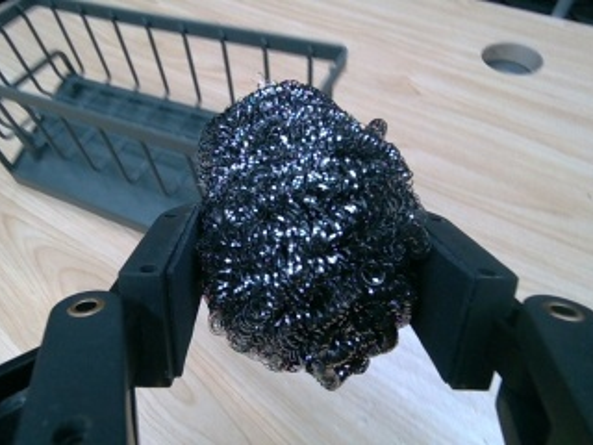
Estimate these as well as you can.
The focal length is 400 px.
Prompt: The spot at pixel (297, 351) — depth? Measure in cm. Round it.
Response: I'd estimate 8 cm.

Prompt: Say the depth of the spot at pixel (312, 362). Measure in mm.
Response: Its depth is about 77 mm.

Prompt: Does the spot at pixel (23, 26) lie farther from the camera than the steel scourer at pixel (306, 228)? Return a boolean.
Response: True

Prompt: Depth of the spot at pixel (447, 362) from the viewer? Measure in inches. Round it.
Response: The camera is 3 in from the spot at pixel (447, 362).

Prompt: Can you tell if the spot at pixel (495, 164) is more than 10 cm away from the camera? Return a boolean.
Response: True

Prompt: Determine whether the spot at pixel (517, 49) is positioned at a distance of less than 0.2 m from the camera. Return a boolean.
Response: False

